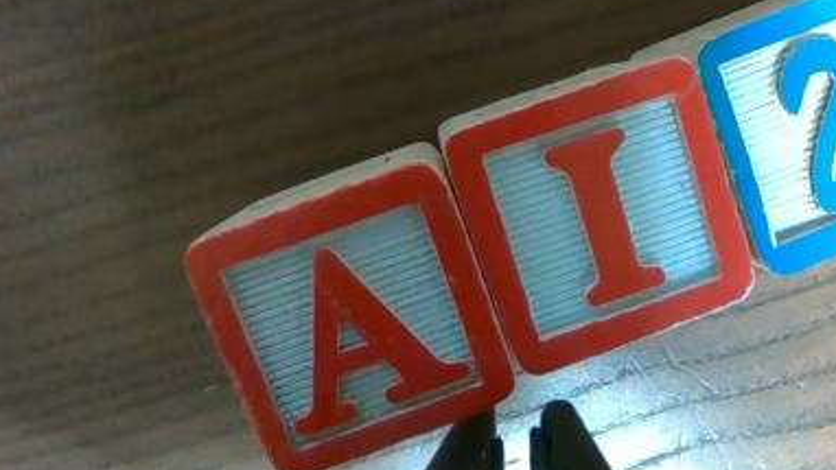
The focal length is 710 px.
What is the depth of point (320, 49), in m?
0.103
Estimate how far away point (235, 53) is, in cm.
10.2
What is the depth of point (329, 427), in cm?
8.1
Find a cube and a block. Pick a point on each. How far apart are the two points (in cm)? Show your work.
Cube: at (823, 62), depth ≈ 8.2 cm
Block: at (338, 285), depth ≈ 7.8 cm
Offset in the image plane ≈ 6.1 cm
Depth offset = 8.2 - 7.8 = 0.4 cm
Distance = √(offset in the image plane² + depth offset²) = √(6.1² + 0.4²) = 6.1 cm
